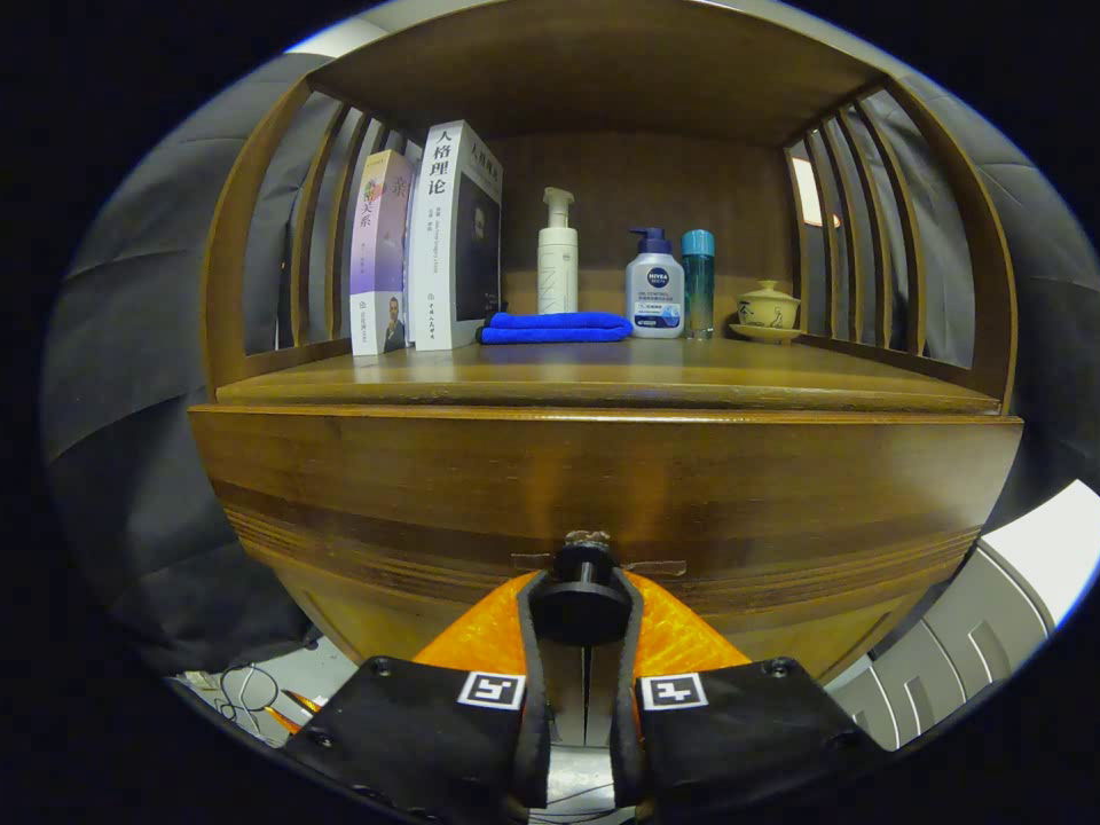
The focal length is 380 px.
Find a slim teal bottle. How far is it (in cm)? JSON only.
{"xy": [696, 238], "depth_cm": 33.9}
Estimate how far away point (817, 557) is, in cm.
16.2
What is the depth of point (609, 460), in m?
0.151
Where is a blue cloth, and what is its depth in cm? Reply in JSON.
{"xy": [552, 328], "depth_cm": 32.1}
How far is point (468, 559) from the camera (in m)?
0.172
